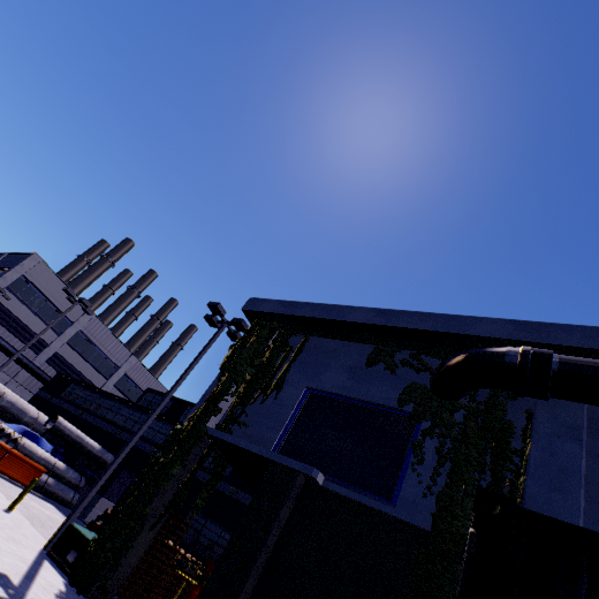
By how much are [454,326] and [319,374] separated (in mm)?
4643

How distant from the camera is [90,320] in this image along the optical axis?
4225cm

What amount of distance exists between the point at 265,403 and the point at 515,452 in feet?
24.2

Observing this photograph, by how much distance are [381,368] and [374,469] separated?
3293mm

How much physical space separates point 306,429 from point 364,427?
1.82 meters

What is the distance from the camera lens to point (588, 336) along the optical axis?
9090 millimetres

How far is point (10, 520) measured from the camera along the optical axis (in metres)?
11.7

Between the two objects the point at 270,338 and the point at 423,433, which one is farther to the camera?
the point at 270,338

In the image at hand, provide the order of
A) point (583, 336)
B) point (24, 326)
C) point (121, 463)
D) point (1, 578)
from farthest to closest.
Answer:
1. point (24, 326)
2. point (121, 463)
3. point (583, 336)
4. point (1, 578)

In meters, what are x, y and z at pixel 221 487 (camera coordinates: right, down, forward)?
(-4.50, 10.93, 20.88)

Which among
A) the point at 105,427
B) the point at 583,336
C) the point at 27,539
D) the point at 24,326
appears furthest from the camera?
the point at 24,326

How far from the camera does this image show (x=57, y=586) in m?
8.70

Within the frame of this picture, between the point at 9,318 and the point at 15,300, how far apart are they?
1.88 meters

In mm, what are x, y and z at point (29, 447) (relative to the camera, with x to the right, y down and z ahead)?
(-16293, 8972, 21715)

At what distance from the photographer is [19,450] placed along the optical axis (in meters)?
21.2

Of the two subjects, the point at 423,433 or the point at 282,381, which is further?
the point at 282,381

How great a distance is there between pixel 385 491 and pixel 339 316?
5.68 metres

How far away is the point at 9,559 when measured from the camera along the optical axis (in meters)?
8.46

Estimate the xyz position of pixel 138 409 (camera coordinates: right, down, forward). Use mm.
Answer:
(-12637, 8709, 28511)

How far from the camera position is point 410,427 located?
403 inches

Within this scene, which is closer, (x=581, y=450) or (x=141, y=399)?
(x=581, y=450)

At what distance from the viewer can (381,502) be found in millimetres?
8909

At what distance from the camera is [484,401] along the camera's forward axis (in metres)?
9.90
